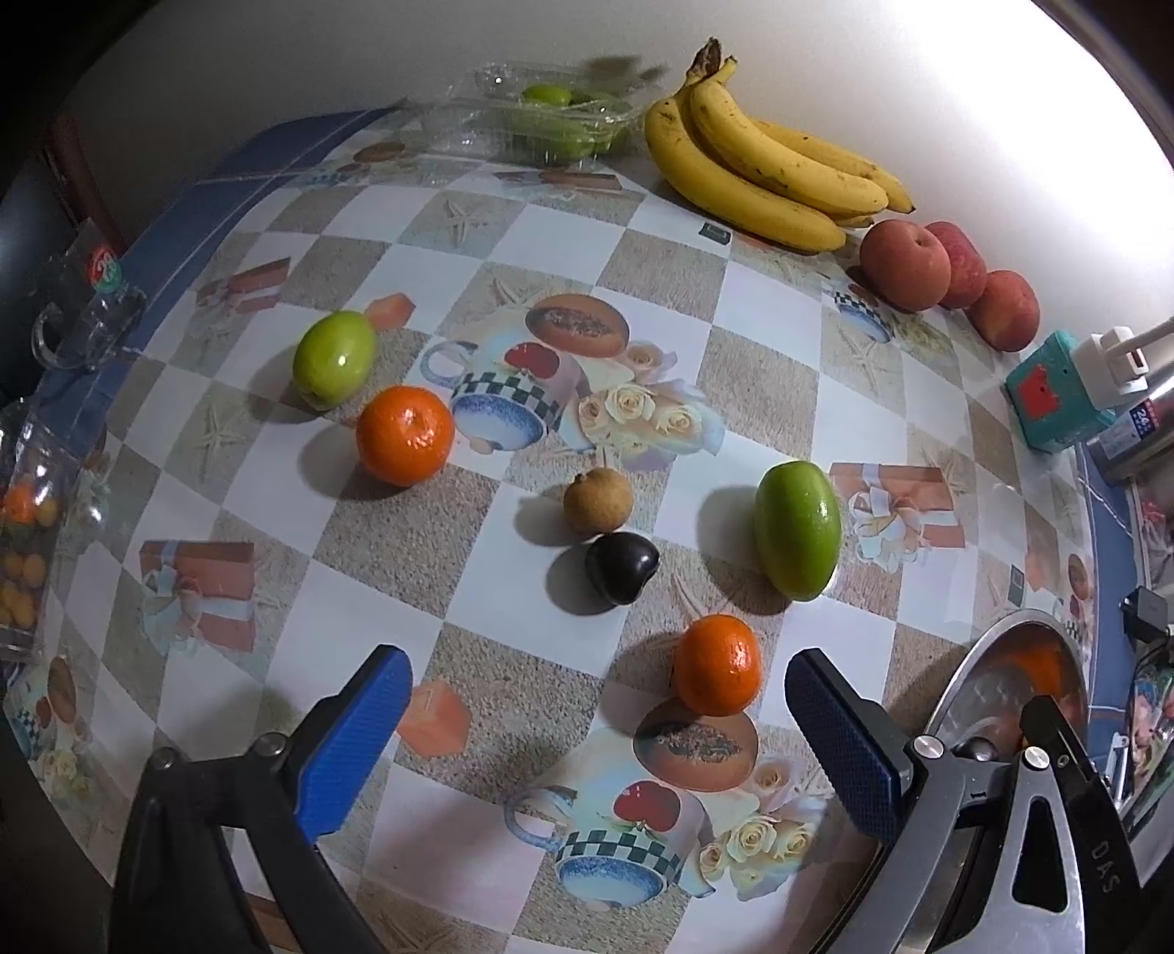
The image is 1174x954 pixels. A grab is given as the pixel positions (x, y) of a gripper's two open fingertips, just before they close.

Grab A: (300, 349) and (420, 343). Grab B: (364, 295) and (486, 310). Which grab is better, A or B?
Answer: A

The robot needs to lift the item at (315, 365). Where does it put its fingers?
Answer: [[290, 365], [412, 374]]

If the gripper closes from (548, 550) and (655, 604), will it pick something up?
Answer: Yes

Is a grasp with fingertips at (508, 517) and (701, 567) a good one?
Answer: Yes

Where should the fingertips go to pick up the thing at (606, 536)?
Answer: [[552, 563], [663, 520]]

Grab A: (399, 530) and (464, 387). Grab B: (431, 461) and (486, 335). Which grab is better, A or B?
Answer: A

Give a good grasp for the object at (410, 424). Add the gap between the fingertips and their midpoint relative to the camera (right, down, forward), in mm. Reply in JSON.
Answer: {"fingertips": [[353, 487], [473, 409]], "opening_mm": 62, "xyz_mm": [-76, -29, 177]}

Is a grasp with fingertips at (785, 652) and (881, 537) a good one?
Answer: No

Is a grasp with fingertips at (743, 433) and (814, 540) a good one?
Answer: No

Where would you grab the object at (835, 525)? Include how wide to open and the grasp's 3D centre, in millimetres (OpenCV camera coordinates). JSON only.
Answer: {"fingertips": [[713, 563], [849, 523]], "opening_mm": 74, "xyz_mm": [83, 11, 180]}

